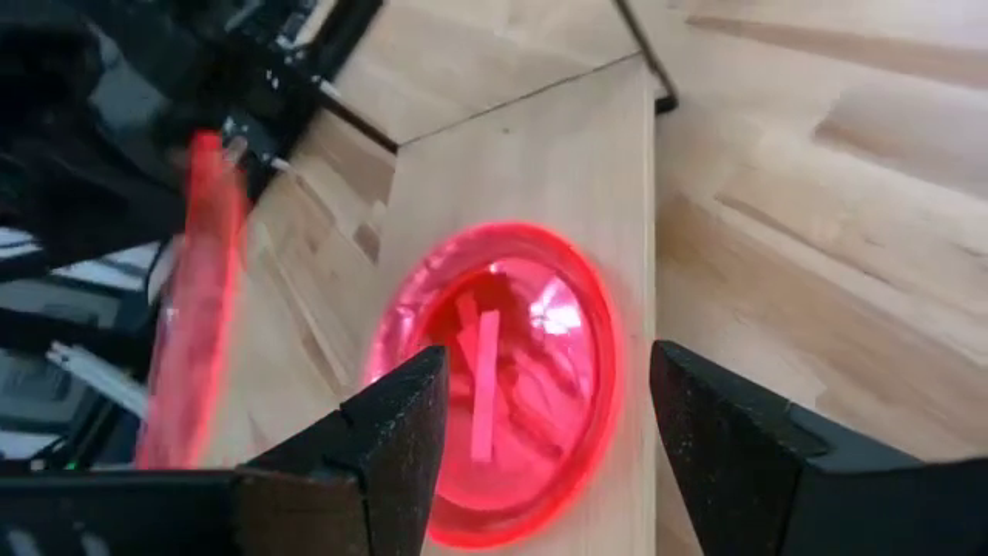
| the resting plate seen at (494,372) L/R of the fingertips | Left |
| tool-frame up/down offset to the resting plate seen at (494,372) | Down by 7.5 cm |
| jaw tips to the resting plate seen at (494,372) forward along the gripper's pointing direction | 12.1 cm |
